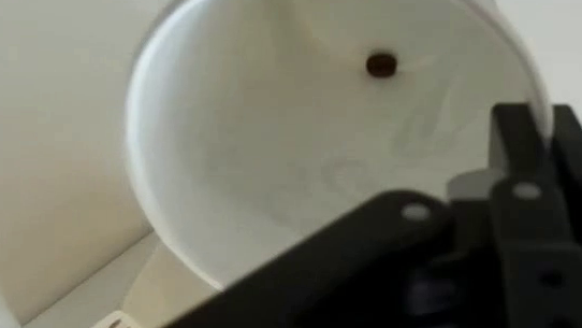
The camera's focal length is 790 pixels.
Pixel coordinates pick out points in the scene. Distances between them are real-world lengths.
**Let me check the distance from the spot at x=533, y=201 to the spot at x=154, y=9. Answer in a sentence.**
The estimated distance from the spot at x=154, y=9 to the spot at x=533, y=201 is 24 cm.

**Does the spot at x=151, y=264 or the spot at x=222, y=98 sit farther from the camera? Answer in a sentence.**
Of the spot at x=151, y=264 and the spot at x=222, y=98, the one farther from the camera is the spot at x=151, y=264.

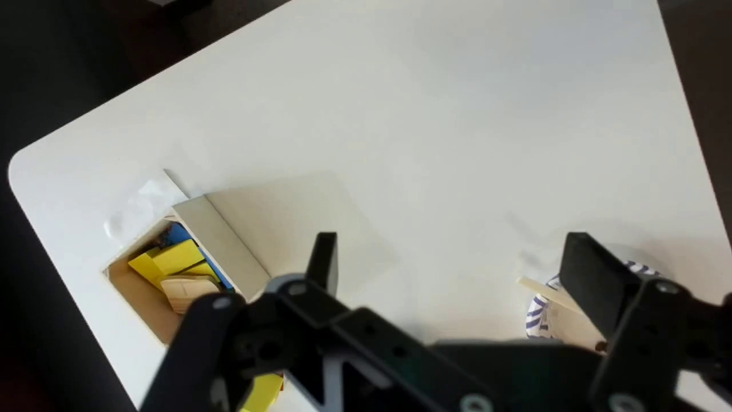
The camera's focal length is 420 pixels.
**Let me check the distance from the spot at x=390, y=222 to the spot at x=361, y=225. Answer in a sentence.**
The estimated distance from the spot at x=361, y=225 to the spot at x=390, y=222 is 3 cm.

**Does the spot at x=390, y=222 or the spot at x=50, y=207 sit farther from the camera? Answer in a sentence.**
Of the spot at x=390, y=222 and the spot at x=50, y=207, the one farther from the camera is the spot at x=50, y=207.

